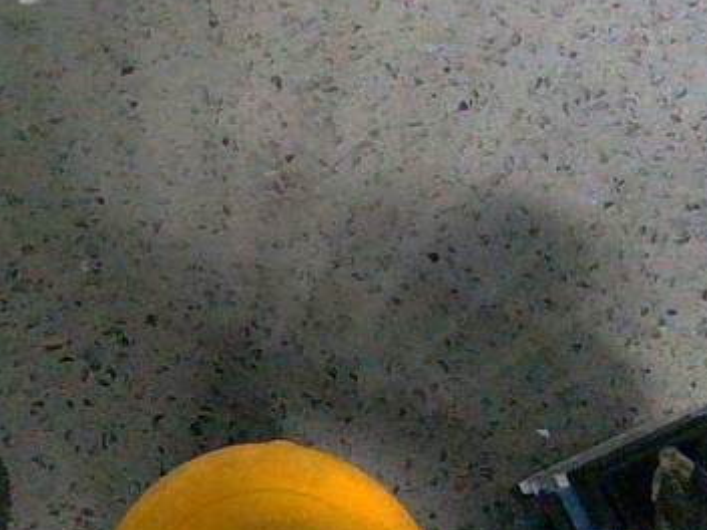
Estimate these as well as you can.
**How far is the spot at pixel (310, 398) from me, looking through this camera in millimetres? Just the number.**
163

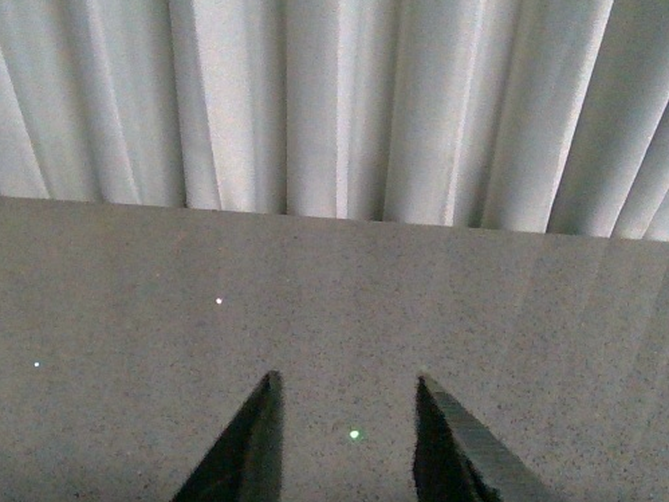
**How far is the spot at pixel (358, 105) from me, looking through this camera in millimetres? Just the number.**
660

